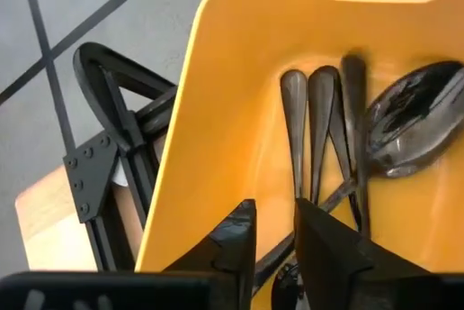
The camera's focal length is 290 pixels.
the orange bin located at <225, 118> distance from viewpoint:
16.7 cm.
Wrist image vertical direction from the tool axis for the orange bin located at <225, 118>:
Up.
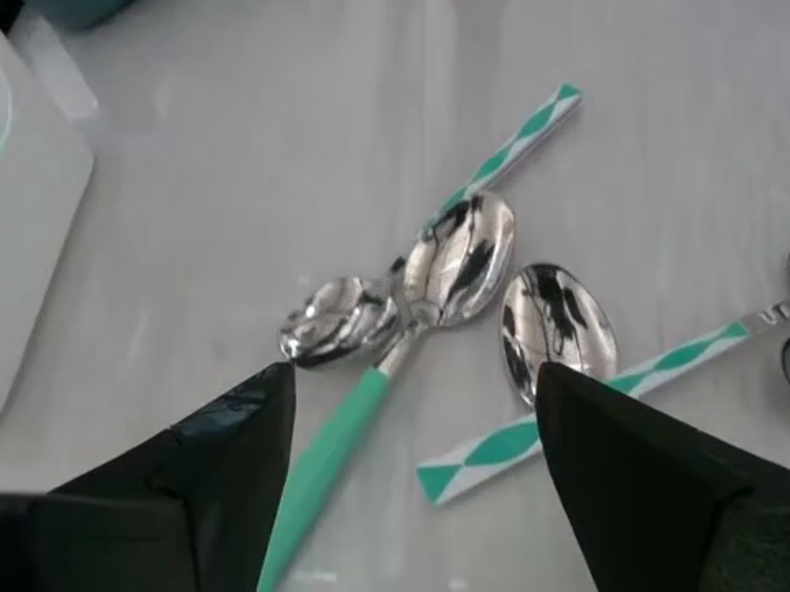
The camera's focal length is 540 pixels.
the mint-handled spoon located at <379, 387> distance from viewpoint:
20.0 cm.
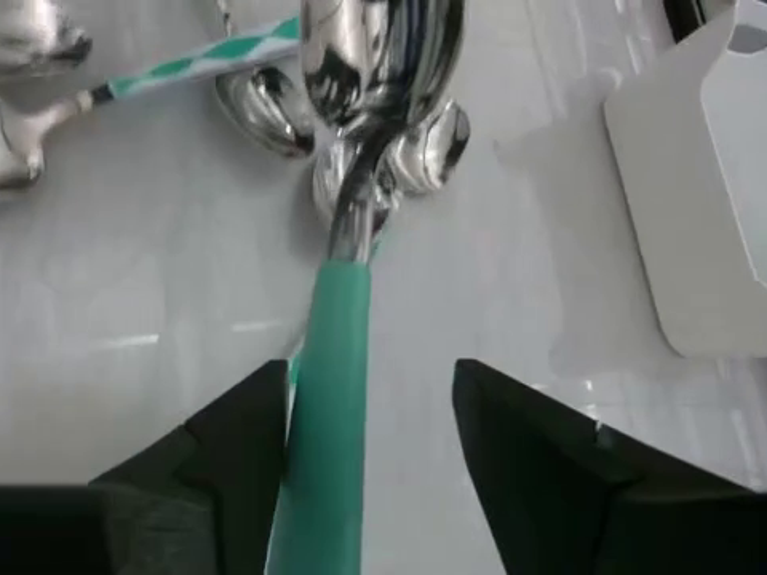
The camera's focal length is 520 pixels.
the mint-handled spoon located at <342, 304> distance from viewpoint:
10.1 cm.
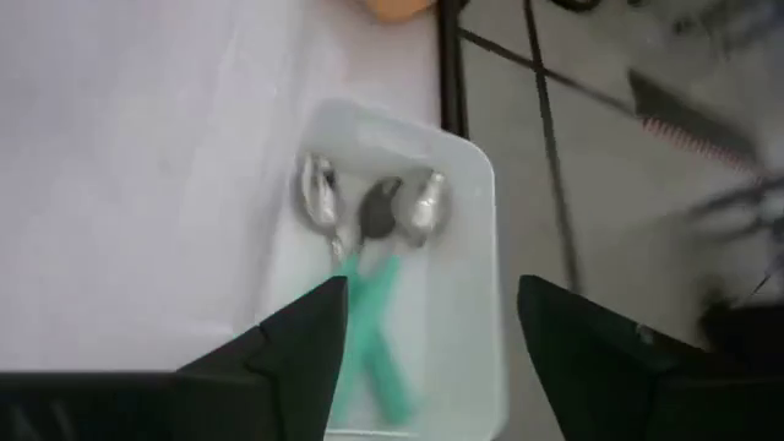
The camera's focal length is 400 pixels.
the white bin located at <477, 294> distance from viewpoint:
25.7 cm.
